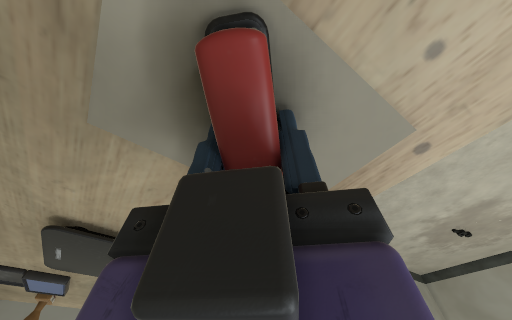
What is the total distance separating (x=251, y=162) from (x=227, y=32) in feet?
0.206

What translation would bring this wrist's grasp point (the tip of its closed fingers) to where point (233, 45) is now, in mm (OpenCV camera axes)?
(-8, -24, -74)

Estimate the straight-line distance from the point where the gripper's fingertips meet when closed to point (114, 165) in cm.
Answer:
14.6

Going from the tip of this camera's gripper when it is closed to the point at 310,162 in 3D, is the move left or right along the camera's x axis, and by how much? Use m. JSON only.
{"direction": "right", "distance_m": 0.029}

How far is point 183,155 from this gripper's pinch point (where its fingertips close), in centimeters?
7.3

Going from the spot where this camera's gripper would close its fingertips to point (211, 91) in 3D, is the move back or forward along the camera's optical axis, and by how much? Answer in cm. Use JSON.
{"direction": "back", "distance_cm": 6.4}

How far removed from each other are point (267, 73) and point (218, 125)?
0.115ft

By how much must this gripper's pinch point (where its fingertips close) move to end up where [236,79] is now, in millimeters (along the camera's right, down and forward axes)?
(-7, -12, -68)

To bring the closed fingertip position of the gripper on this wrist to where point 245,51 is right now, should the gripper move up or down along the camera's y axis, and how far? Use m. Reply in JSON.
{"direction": "up", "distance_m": 0.022}

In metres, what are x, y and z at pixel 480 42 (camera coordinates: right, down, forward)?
(0.138, -0.072, 0.120)

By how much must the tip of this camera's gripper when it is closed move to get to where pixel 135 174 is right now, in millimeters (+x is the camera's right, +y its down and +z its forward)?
(-123, 40, 44)

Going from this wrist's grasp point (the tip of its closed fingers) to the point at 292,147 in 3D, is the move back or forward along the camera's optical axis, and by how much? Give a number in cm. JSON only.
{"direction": "back", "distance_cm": 4.6}

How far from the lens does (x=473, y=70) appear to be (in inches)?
5.15

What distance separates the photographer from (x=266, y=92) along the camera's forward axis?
0.093 meters

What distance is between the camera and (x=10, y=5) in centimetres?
10.9

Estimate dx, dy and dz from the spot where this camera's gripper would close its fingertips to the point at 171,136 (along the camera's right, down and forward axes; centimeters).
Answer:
(-7.1, 0.5, 0.9)

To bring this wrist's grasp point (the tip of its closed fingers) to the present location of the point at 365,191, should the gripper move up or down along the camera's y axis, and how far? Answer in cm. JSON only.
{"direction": "down", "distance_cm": 3.6}

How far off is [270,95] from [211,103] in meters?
0.029

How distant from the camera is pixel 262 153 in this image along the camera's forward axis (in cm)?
10.7

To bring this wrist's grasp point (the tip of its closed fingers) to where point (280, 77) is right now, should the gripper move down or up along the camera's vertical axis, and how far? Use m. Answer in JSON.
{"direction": "up", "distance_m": 0.031}
